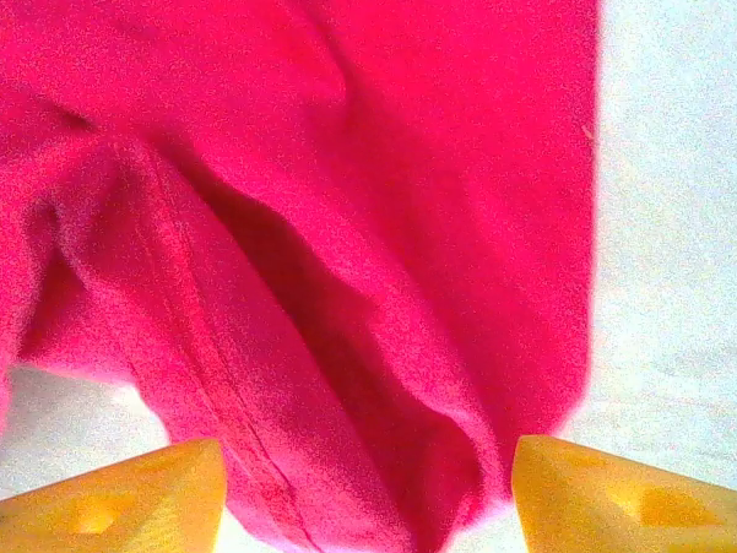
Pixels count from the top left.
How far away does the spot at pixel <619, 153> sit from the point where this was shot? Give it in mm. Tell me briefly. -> The distance between the lens and the spot at pixel <619, 153> is 115 mm.
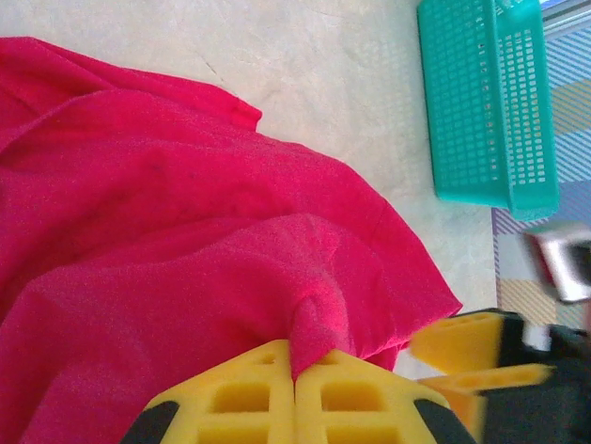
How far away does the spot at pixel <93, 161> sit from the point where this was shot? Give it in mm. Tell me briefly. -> The distance between the lens and the spot at pixel <93, 161> is 176 mm.
